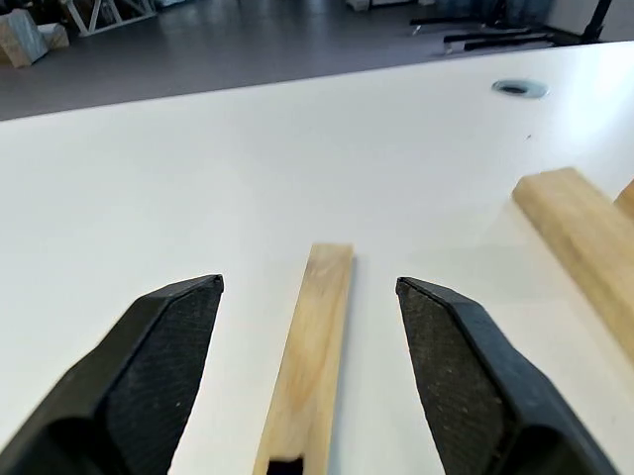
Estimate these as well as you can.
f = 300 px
- Less than 82 millimetres from the camera: is that where the point at (586,196) is? Answer yes or no.
- no
- Do you see a loose crossbar anywhere? Answer yes or no.
- yes
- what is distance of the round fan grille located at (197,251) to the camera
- This image doesn't seem to have a round fan grille in it.
